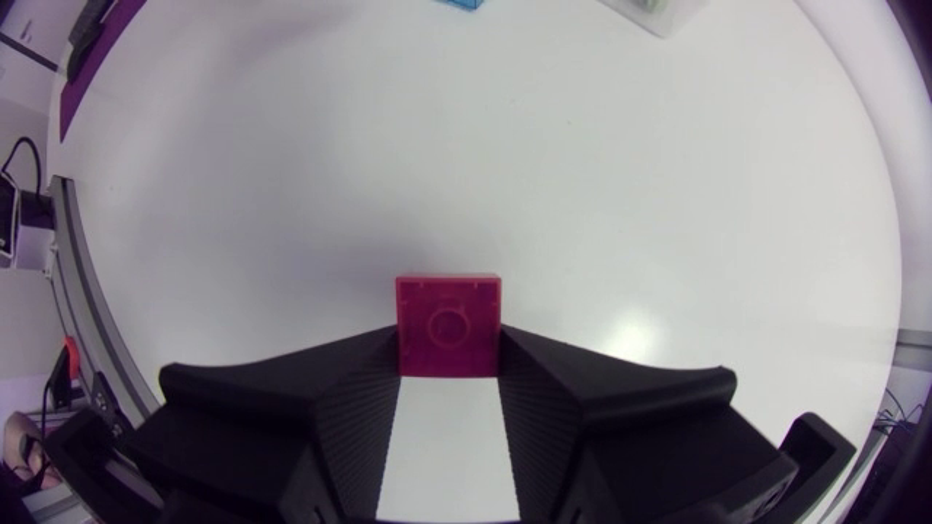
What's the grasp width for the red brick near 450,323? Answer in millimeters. 31 millimeters.
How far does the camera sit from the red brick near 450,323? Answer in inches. 3.7 inches.
